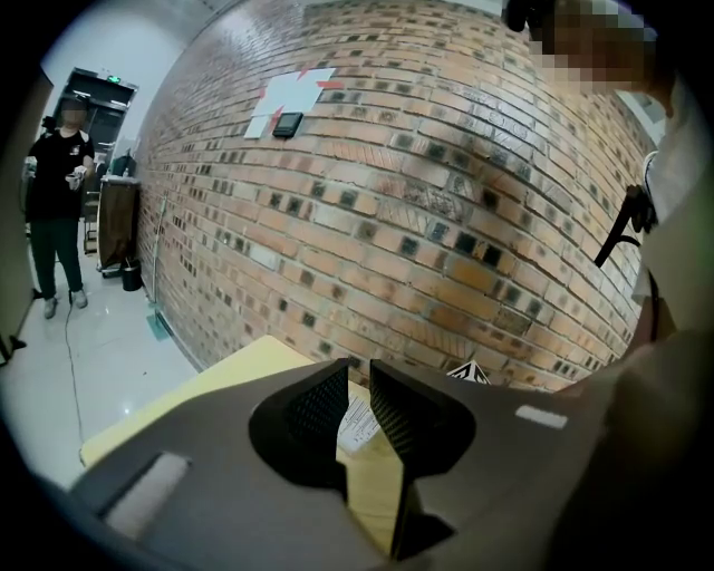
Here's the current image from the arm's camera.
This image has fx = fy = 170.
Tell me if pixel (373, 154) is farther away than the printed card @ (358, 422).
yes

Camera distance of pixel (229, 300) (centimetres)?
57.8

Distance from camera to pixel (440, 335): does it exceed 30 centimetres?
yes

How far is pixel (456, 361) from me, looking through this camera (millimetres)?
398

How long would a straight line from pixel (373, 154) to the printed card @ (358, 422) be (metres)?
0.618

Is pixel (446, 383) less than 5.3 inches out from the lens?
yes

